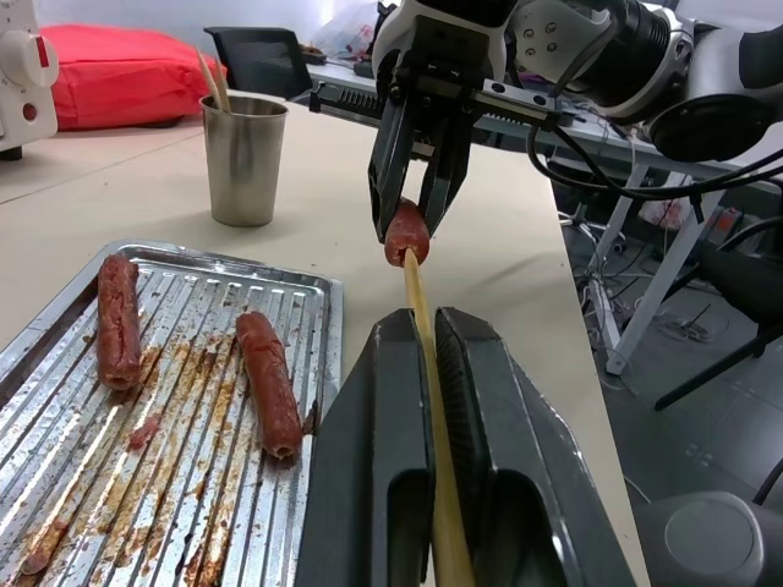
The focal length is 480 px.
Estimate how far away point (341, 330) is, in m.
0.27
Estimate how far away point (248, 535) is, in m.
0.17
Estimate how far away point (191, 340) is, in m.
0.25
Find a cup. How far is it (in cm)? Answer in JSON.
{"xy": [245, 160], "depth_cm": 35.9}
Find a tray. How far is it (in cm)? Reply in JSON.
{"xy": [319, 321], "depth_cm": 28.0}
